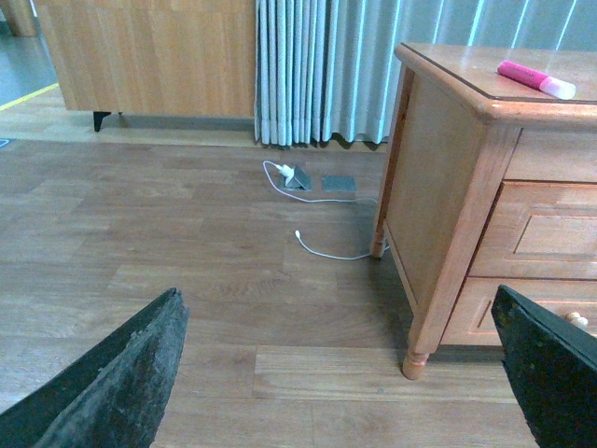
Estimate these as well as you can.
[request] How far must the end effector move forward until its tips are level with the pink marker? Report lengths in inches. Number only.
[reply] 13.1
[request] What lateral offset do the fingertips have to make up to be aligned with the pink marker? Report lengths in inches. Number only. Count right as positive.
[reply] 10.4
